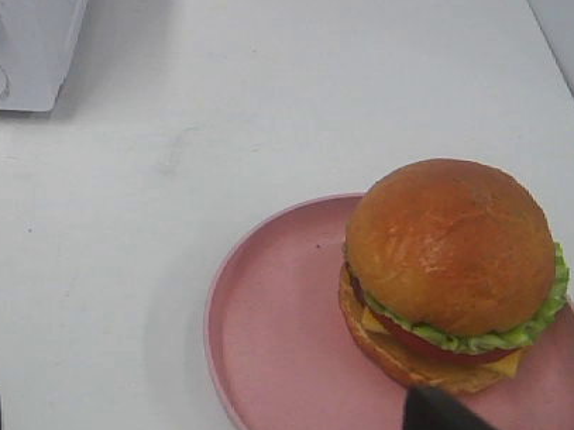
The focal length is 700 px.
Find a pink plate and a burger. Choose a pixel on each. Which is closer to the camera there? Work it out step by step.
Pink plate: pixel (306, 398), depth ~ 38.4 cm
Burger: pixel (453, 277), depth ~ 33.4 cm
Compare the depths: 33.4 < 38.4
Answer: burger
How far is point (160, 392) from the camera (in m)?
0.388
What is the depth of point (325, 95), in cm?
56.2
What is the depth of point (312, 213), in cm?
44.7
